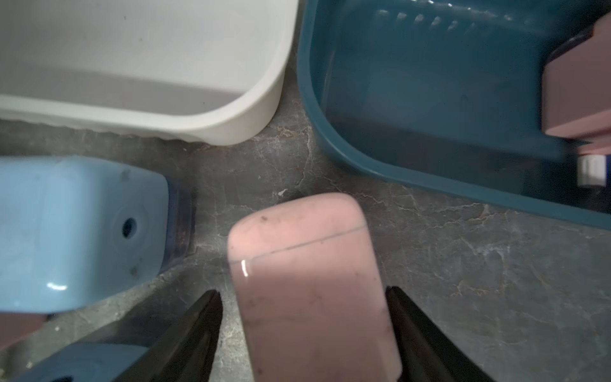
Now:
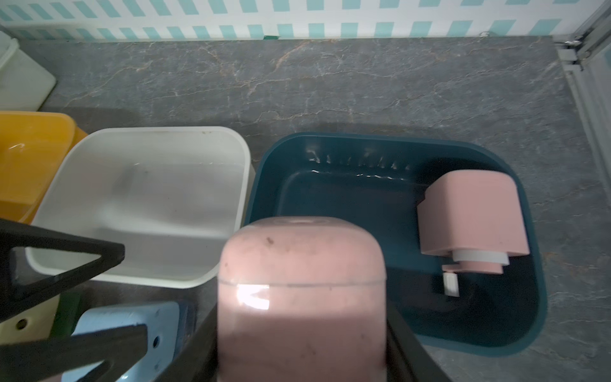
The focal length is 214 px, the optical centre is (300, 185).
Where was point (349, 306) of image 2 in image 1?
moved
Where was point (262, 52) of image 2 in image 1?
out of view
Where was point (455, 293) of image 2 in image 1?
[602, 181]
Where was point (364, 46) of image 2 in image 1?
out of view
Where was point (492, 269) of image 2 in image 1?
out of view
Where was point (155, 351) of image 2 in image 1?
[129, 243]
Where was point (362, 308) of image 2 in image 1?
moved
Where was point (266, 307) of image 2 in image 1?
moved
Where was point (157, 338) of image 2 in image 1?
[129, 222]
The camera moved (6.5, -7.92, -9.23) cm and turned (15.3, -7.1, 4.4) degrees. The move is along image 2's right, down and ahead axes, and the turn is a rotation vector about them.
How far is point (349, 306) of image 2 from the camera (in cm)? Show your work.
In image 1: it moved, so can't triangulate
Depth: about 6.7 cm
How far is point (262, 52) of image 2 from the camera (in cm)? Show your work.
In image 1: out of view, so can't triangulate
Depth: about 38.5 cm
